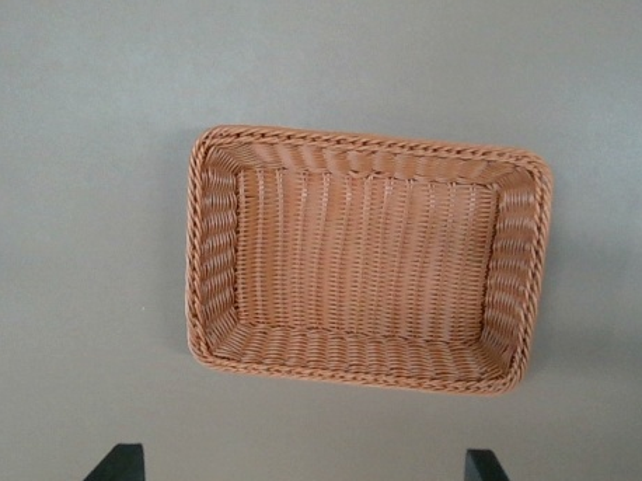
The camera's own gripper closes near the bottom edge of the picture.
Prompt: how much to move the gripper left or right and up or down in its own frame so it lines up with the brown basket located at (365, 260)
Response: 3.7 cm right, 4.0 cm up

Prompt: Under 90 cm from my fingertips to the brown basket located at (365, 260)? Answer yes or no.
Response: yes

